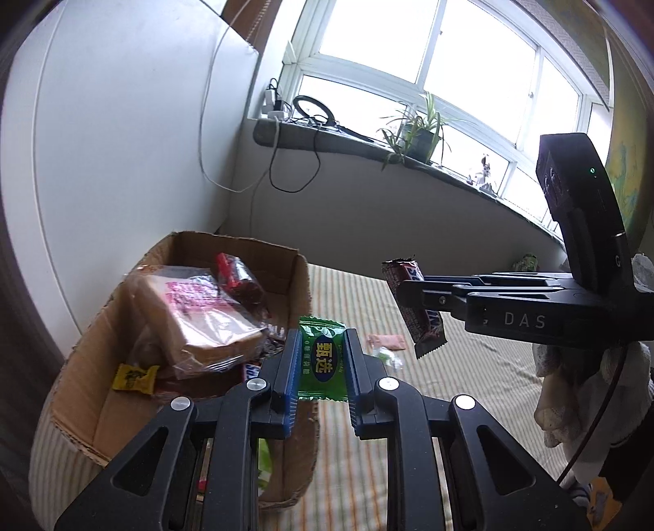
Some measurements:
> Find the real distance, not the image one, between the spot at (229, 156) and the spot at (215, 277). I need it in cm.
The distance is about 48.5 centimeters.
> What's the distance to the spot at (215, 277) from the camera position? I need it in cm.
Roughly 23.3 centimeters.
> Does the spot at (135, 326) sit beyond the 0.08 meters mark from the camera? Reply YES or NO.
YES
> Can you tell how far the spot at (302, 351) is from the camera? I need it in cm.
Roughly 10.9 centimeters from the viewpoint.
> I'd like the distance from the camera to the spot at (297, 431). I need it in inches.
Somewhere near 5.6 inches.
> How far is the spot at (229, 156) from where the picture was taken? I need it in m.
That's 0.580 meters.
